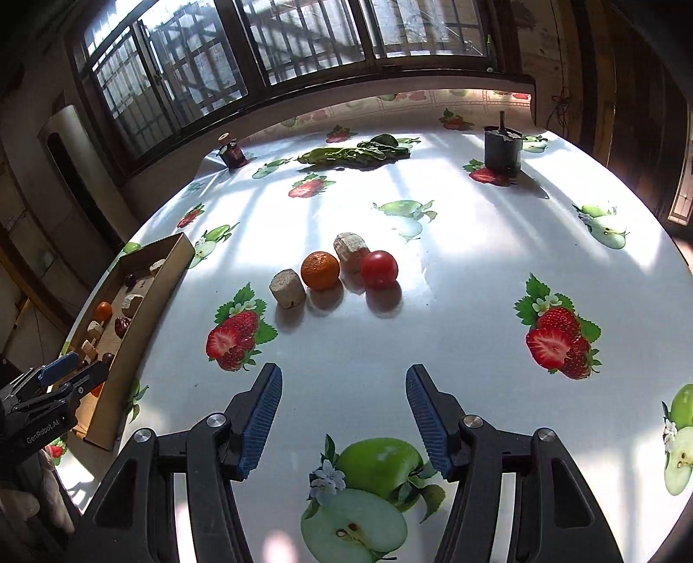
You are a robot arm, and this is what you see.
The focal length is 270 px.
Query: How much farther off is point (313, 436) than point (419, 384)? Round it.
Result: From the camera, point (313, 436) is more distant than point (419, 384) by 5 cm.
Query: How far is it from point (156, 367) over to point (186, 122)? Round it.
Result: The segment joining point (156, 367) and point (186, 122) has a length of 178 cm.
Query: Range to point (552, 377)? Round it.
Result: Measured from the camera, point (552, 377) is 13 cm away.
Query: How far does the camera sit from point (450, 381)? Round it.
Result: The estimated depth of point (450, 381) from the camera is 15 cm.
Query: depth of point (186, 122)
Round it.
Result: Relative to the camera, point (186, 122) sits at a depth of 122 cm.
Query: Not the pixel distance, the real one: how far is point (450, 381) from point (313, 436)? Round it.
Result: The direct distance between point (450, 381) and point (313, 436) works out to 9 cm.
